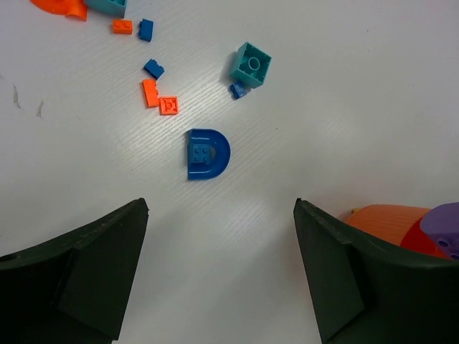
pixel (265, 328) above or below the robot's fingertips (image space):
below
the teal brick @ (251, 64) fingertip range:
0.190 meters
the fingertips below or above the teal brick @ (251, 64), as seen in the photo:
below
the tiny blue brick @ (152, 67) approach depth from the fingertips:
0.154 meters
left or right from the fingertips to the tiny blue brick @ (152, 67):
left
